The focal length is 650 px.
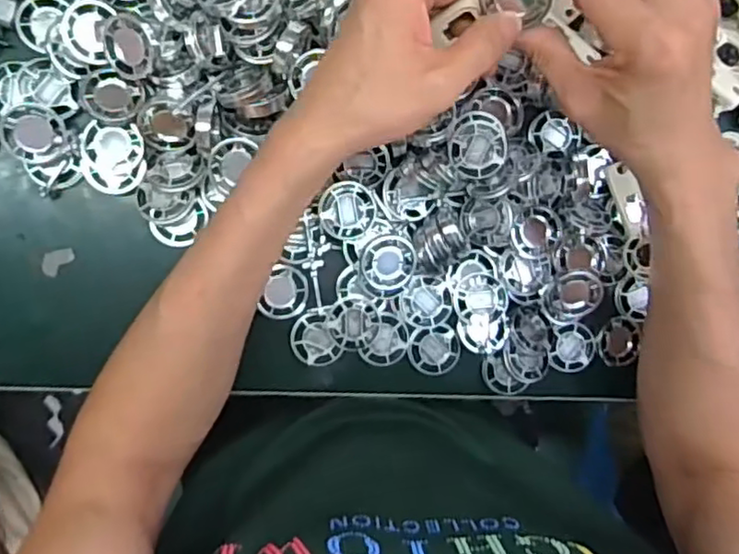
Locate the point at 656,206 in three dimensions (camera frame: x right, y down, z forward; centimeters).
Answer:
(17.0, -4.2, 38.4)

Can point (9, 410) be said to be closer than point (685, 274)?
No

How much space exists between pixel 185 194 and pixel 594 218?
0.987 feet

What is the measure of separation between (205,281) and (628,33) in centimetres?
25.8

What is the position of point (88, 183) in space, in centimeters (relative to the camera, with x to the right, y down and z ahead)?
(-19.5, -6.5, 45.3)

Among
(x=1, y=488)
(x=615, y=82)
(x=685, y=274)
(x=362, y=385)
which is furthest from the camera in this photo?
(x=1, y=488)

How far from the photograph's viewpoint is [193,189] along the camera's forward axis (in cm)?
45.0

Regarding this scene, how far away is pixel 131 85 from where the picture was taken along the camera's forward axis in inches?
17.19

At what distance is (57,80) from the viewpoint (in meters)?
0.437

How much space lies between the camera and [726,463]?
416mm

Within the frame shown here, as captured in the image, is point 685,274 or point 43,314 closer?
point 685,274

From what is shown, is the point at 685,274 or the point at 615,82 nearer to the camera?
the point at 615,82

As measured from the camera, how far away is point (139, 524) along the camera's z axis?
0.365 meters

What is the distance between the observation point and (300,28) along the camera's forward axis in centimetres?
43.5

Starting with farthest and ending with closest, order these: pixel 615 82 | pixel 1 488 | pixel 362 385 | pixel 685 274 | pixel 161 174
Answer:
1. pixel 1 488
2. pixel 362 385
3. pixel 161 174
4. pixel 685 274
5. pixel 615 82

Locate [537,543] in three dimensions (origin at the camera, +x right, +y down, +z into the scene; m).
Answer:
(0.090, 0.143, 0.347)

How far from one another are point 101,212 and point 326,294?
0.557 ft

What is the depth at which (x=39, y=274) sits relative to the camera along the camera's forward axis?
45.9 centimetres

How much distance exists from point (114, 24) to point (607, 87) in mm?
310

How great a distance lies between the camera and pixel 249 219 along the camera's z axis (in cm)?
36.0

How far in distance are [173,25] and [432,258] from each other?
0.233 m

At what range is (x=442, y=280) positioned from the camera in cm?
48.1

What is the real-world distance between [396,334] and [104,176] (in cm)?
23.5
